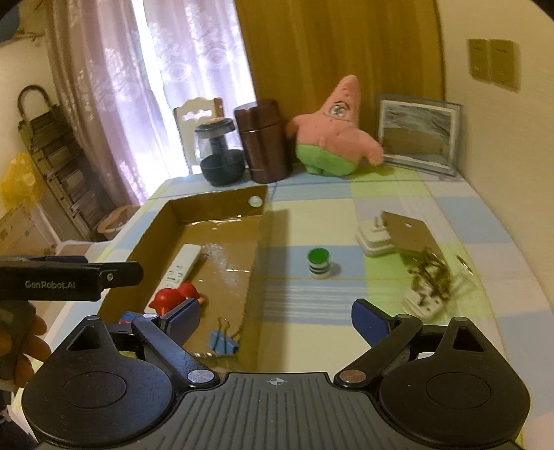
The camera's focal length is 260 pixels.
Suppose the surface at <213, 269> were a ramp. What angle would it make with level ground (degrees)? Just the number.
0
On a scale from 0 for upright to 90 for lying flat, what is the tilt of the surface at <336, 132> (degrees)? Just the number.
36
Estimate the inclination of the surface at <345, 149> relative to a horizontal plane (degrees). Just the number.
81
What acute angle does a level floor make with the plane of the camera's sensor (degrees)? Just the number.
55
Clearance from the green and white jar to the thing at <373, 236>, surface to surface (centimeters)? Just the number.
6
